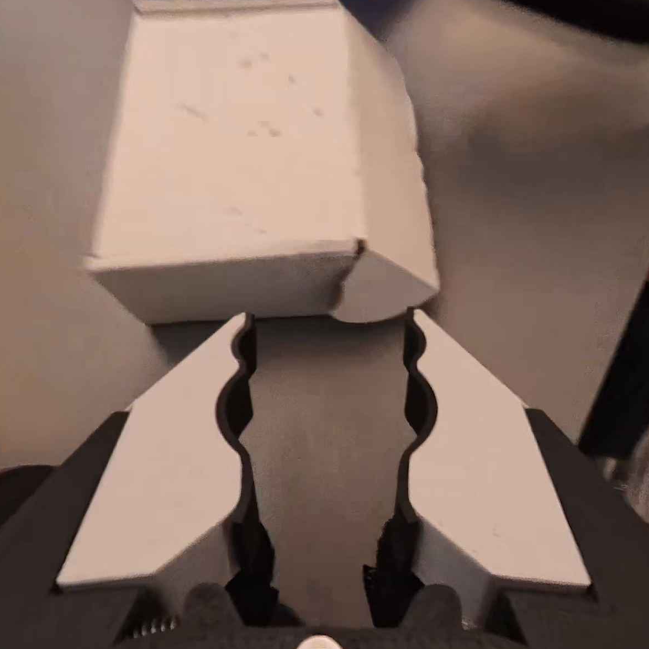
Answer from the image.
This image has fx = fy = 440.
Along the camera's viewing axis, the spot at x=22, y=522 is 69 mm out.
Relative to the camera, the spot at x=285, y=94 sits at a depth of 208 mm.
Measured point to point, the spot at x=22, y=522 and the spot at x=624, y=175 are 305 mm apart.
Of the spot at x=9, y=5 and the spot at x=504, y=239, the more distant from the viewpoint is the spot at x=9, y=5.
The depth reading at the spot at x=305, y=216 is 177 mm.
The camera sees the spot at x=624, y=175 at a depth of 252 mm.
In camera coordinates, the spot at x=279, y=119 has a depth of 202 mm.
